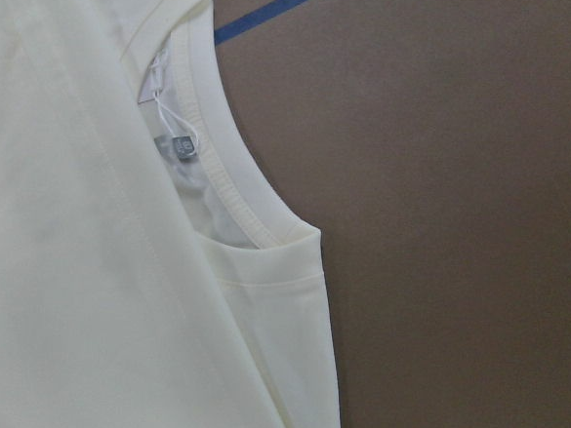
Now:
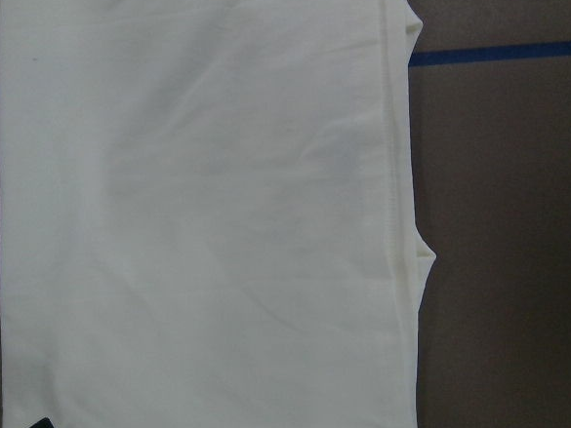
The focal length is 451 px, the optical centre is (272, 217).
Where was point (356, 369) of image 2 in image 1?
[284, 406]
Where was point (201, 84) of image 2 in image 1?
[7, 148]
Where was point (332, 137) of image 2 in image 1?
[161, 148]
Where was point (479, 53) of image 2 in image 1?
[284, 2]
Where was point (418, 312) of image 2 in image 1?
[329, 305]
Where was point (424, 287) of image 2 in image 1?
[323, 272]
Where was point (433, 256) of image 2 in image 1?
[317, 233]
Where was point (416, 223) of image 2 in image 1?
[289, 204]
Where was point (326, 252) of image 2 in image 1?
[199, 278]
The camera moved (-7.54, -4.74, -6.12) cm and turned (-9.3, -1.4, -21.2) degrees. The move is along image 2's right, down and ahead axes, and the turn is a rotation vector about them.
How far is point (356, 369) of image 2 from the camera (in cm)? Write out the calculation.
Match in image 1: (284, 406)
Lens distortion: small
Corrected for the turn = (284, 406) rotated by (9.3, 1.4, 21.2) degrees = (241, 320)
Parallax in x = 241 - 356 = -115 px
Pixels from centre = 241 - 272 = -31 px
Depth = (focal length * move right - pixels from centre * move ahead) / parallax = (451 * (-7.54) - (-31) * (-6.12)) / (-115) = (-3400.54 - 189.72) / (-115) = -3590.26 / (-115) = 31.2 cm
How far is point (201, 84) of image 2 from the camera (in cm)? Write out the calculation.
Match in image 1: (7, 148)
Lens distortion: small
Corrected for the turn = (7, 148) rotated by (9.3, 1.4, 21.2) degrees = (65, -21)
Parallax in x = 65 - 201 = -136 px
Pixels from centre = 65 - 272 = -207 px
Depth = (focal length * move right - pixels from centre * move ahead) / parallax = (451 * (-7.54) - (-207) * (-6.12)) / (-136) = (-3400.54 - 1266.84) / (-136) = -4667.38 / (-136) = 34.3 cm
